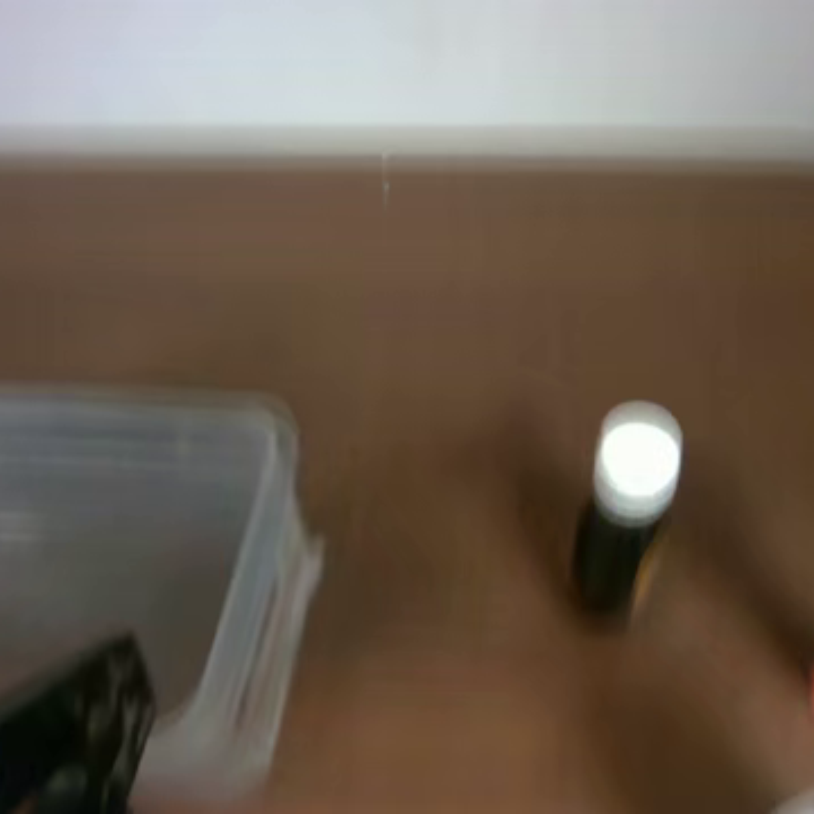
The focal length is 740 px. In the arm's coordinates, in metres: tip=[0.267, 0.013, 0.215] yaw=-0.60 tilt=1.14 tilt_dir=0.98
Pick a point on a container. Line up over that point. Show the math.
Container: pixel (19, 521)
Where the gripper would land: below the picture
Error right in the picture: about -0.248 m
Error up in the picture: about 0.157 m
Picture right, in the arm's axes = (cos(yaw), sin(yaw)) = (cos(-0.60), sin(-0.60)) = (0.825, -0.565)
Picture up, in the arm's axes = (-sin(yaw), cos(yaw)) = (0.565, 0.825)
Move = error right * picture right + error up * picture up = -0.248 * (0.825, -0.565) + 0.157 * (0.565, 0.825) = (-0.116, 0.270) m
Goal = tip + move = (0.267, 0.013) + (-0.116, 0.270) = (0.151, 0.283) m
Distance to move = sqrt((-0.116)^2 + 0.270^2) = 0.294 m
Already lined up (within 0.02 m)? 0.294 >= 0.02, so no
